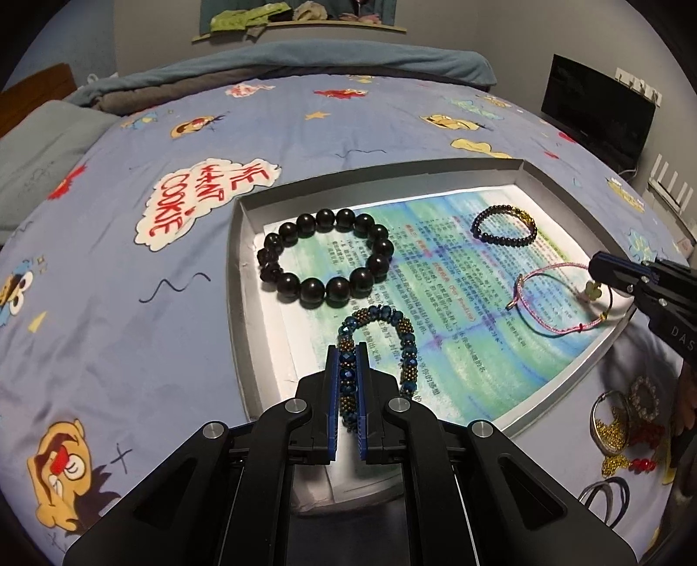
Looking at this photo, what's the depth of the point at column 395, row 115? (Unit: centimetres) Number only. 39.9
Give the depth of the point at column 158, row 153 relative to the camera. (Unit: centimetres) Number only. 31.0
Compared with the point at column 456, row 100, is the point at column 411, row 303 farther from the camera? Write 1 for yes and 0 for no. 0
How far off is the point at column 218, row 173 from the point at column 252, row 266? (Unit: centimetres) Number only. 16.3
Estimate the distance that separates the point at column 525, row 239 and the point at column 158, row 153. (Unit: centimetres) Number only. 50.1
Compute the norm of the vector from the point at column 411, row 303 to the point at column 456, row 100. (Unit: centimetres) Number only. 70.3
